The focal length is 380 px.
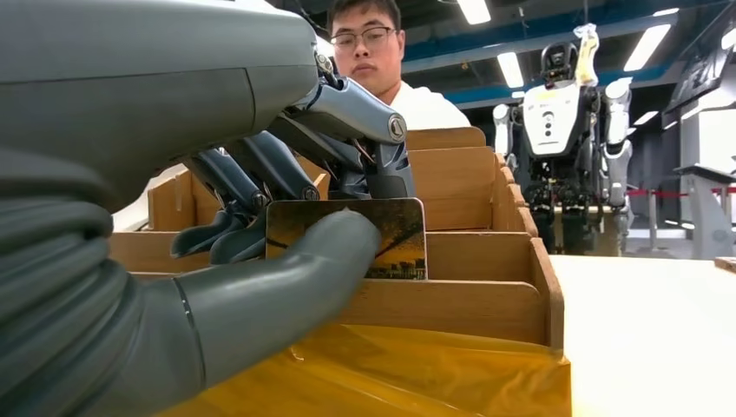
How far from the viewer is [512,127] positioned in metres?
1.96

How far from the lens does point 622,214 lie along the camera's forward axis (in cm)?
171.3

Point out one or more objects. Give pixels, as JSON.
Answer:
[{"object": "thin picture-printed room key card", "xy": [401, 248]}]
